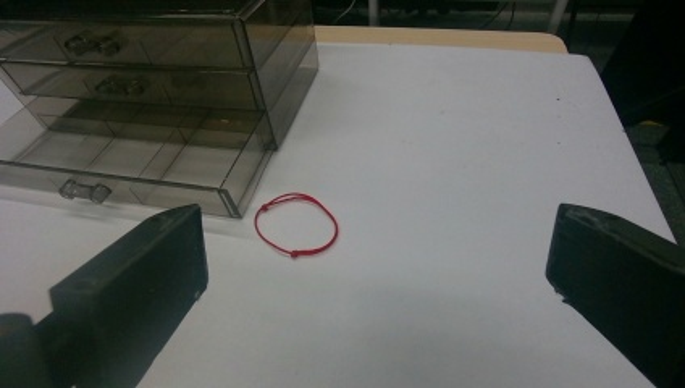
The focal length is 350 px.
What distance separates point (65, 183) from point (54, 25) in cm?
11.0

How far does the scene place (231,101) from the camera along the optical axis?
0.25 m

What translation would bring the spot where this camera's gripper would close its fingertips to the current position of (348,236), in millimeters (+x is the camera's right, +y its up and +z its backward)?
(-5, -21, -109)

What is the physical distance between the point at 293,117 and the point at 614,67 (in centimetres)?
114.5

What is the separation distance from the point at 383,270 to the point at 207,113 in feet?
0.59

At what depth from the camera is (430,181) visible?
0.25 m

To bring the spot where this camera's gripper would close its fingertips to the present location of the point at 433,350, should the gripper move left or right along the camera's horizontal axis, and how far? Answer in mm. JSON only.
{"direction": "right", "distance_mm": 36}

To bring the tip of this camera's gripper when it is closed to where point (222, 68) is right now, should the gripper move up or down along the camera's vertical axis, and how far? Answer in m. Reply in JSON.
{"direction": "up", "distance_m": 0.090}

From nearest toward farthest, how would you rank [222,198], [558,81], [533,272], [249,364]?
1. [249,364]
2. [533,272]
3. [222,198]
4. [558,81]

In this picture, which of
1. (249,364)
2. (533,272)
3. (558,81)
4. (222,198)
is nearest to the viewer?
(249,364)

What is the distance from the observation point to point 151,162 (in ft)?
0.93

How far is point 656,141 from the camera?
42.33 inches

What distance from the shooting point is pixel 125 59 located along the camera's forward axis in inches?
9.73

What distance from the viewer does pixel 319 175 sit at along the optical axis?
0.26m

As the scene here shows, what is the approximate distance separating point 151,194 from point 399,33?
0.37m

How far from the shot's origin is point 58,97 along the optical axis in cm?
29.2

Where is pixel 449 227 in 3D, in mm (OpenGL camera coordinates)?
(68, -21, -222)

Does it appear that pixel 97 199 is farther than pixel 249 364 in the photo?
Yes

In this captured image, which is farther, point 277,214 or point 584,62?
point 584,62

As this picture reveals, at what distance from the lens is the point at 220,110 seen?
0.865 feet

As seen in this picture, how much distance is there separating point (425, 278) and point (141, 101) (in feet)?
0.81

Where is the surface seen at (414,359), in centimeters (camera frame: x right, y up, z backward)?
(3.5, -8.1, -17.0)

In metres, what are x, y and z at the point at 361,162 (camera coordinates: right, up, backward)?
(0.015, 0.023, -0.267)

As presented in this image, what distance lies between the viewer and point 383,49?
15.21 inches

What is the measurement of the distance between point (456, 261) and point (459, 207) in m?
0.04

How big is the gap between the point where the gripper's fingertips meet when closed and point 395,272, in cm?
10.1

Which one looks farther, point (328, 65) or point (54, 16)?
point (328, 65)
